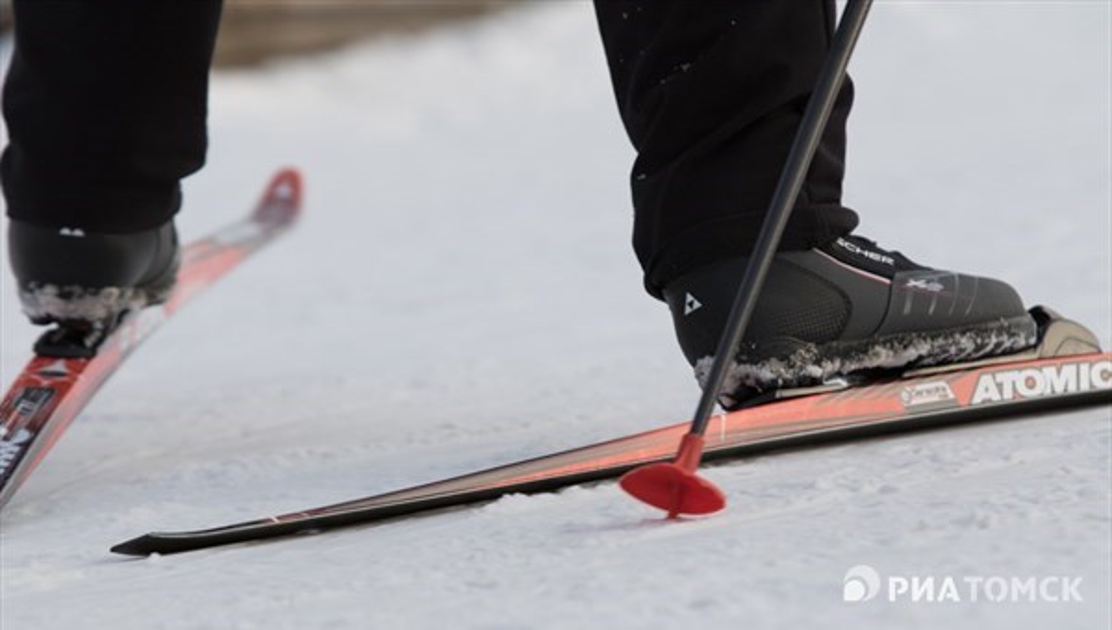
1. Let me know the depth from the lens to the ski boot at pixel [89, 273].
about 6.8 ft
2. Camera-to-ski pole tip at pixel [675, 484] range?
about 5.1 ft
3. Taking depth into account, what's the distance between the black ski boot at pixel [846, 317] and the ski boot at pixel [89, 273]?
about 2.4 ft
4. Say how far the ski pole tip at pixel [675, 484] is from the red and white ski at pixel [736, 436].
about 0.7 ft
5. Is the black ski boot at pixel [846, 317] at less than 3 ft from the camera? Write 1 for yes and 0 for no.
0
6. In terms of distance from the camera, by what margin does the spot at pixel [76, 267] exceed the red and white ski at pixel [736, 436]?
about 1.0 ft
